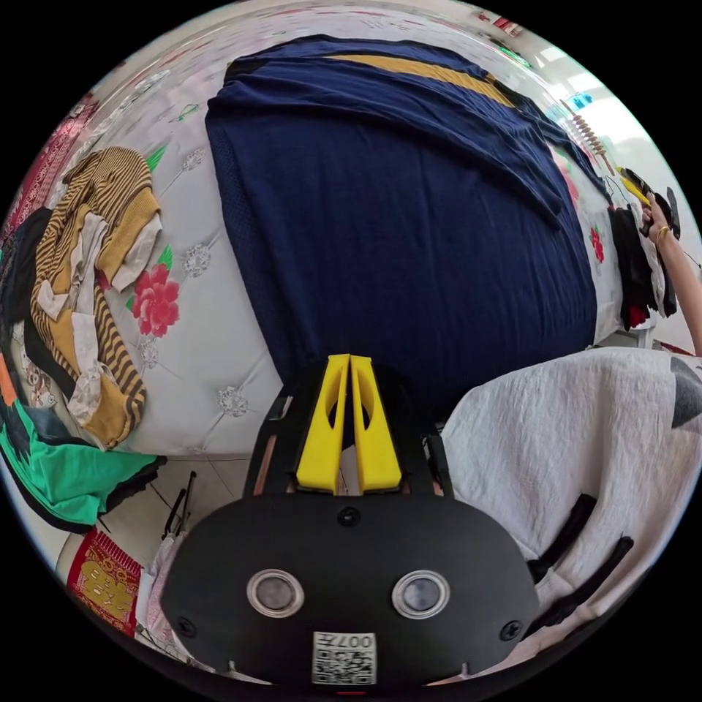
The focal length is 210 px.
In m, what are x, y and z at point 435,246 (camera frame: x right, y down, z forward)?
(0.071, -0.095, 0.154)

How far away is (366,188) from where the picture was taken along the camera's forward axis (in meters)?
0.14

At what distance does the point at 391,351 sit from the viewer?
16.8 cm

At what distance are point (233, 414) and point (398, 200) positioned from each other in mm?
238

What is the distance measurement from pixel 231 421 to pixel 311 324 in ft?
0.39

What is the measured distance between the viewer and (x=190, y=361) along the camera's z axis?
152 mm

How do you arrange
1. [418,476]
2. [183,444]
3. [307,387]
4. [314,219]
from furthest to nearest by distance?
[183,444] → [314,219] → [307,387] → [418,476]

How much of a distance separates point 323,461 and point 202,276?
175 mm

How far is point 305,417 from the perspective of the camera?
0.261 ft

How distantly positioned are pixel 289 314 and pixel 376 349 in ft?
0.24

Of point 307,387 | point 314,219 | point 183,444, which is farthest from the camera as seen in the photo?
point 183,444

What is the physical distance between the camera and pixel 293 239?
0.460ft

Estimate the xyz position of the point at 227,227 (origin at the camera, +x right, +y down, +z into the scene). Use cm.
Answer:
(-10.2, -10.5, 12.8)

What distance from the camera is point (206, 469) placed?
101.1cm

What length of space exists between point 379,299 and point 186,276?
172 mm

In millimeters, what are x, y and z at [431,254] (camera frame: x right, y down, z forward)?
(67, -87, 156)

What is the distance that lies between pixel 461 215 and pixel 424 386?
167mm

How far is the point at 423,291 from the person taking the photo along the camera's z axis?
6.36 inches

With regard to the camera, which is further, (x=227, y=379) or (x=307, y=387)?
(x=227, y=379)

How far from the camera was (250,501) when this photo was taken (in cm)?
4.7

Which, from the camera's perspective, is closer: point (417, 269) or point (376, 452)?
point (376, 452)

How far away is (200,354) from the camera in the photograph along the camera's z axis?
0.497ft

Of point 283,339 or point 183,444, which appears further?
point 183,444
